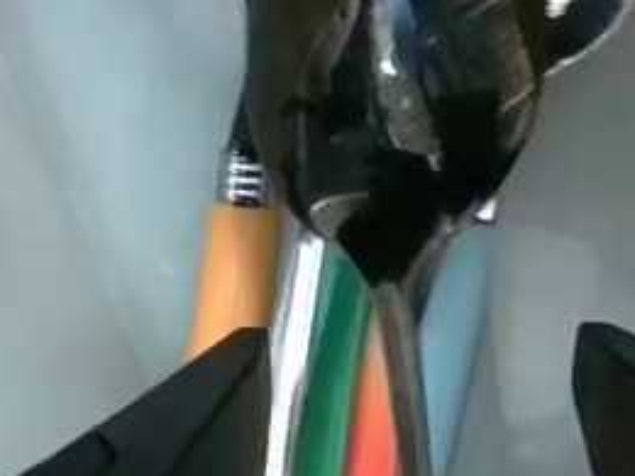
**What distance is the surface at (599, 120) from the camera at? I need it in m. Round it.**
0.15

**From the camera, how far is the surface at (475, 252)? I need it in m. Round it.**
0.15

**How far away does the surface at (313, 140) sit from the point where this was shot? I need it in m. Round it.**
0.11

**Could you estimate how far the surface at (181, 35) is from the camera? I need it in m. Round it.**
0.16

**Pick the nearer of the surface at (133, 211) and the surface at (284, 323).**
surface at (284, 323)

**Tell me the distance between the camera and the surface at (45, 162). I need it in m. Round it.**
0.18

